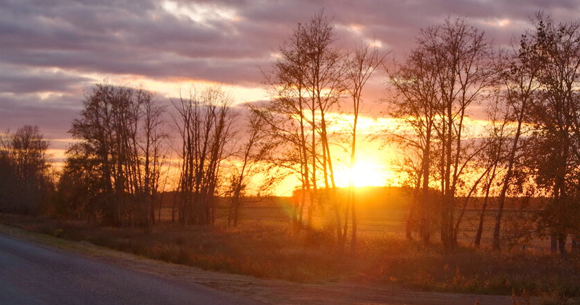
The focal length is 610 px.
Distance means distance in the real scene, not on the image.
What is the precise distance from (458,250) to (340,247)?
25.9ft

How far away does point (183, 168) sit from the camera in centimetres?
7293

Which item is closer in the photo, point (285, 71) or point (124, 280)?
point (124, 280)

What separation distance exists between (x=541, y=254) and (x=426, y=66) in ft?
41.0

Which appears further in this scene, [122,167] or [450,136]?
[122,167]

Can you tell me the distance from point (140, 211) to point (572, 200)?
2001 inches

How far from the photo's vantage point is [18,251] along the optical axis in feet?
94.7

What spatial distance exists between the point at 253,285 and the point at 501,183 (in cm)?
1588

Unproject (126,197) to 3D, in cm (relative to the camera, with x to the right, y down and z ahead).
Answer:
(-1713, 476, 6550)

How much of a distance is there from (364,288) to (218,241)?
21.3 m

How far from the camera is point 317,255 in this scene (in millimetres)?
28383

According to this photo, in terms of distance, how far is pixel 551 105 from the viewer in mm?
24334

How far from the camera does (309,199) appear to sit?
42070 millimetres

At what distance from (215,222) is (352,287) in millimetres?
55970

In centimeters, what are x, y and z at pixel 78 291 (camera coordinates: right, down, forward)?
(-520, 344, 1536)

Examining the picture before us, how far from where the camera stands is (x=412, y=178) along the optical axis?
40936mm

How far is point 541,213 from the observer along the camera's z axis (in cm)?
2369

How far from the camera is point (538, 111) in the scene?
80.3ft

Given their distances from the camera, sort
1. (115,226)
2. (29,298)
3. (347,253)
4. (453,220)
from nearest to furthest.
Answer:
(29,298)
(347,253)
(453,220)
(115,226)

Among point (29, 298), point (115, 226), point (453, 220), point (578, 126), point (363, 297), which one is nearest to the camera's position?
point (29, 298)

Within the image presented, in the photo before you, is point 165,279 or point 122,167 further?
point 122,167

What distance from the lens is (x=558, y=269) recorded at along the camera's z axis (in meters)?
24.5

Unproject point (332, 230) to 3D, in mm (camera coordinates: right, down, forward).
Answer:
(2683, 4904, 38056)
